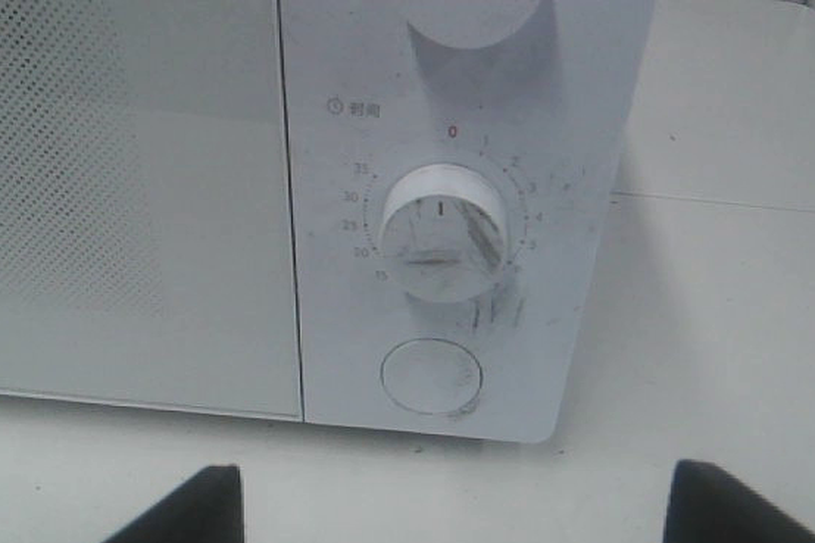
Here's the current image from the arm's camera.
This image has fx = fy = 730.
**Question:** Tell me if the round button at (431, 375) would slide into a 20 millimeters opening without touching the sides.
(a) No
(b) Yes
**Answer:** (a)

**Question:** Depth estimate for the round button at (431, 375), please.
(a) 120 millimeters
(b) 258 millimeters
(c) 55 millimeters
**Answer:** (b)

